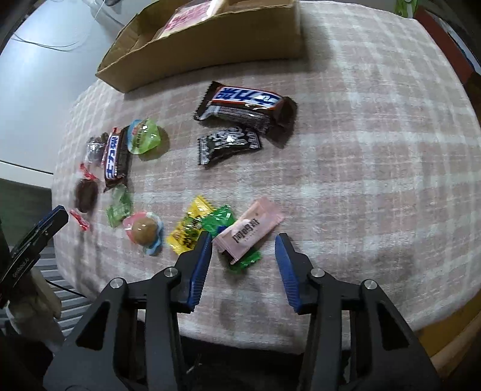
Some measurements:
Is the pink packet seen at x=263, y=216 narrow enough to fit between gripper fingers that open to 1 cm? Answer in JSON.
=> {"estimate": false}
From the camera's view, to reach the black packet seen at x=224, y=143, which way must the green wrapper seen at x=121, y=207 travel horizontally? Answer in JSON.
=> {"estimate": "right"}
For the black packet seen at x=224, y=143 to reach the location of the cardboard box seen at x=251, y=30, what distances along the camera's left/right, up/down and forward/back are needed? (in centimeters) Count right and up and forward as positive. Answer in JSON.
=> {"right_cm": 2.1, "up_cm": 9.5, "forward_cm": -2.8}
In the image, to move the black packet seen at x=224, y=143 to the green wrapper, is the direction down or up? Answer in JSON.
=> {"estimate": "down"}
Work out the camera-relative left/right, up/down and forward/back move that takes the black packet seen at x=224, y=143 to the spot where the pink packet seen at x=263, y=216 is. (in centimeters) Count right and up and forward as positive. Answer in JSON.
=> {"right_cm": 2.8, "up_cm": -5.4, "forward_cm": -1.1}
